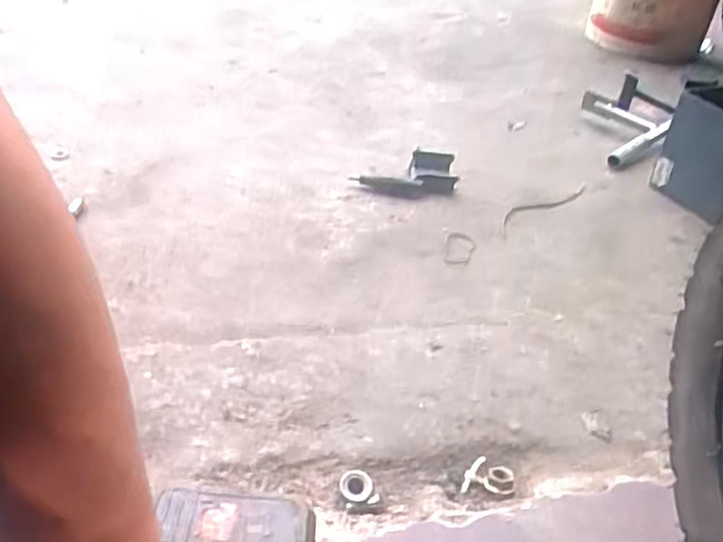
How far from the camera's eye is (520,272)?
0.922 m

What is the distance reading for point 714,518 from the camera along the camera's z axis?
0.461 metres

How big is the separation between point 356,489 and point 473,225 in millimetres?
499

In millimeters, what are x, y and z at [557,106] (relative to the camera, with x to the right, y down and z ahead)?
(358, -300, 1322)

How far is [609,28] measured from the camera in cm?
158.2

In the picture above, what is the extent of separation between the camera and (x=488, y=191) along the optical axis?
108.1cm

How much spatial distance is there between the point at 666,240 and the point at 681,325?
1.754ft

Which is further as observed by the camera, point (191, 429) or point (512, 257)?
point (512, 257)

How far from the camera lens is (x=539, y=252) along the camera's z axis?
38.07 inches

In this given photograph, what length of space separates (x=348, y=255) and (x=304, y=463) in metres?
0.378

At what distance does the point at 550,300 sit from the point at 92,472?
0.700 metres

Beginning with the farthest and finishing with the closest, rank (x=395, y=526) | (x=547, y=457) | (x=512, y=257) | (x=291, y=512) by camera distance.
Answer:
(x=512, y=257) > (x=547, y=457) > (x=395, y=526) > (x=291, y=512)

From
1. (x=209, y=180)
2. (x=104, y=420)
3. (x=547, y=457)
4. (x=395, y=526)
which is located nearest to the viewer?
(x=104, y=420)

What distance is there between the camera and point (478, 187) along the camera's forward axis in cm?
109.3

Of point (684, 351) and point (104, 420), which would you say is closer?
point (104, 420)

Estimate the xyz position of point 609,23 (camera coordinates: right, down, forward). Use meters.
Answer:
(0.543, -0.543, 1.583)

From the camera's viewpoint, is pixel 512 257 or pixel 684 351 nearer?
pixel 684 351

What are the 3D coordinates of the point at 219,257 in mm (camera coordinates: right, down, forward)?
(-182, -17, 932)

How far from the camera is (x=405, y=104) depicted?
1.330 metres

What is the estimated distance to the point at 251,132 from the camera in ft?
3.902

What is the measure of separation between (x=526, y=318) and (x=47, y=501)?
665mm

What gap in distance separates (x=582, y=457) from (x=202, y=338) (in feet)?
1.351

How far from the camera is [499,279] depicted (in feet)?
2.968
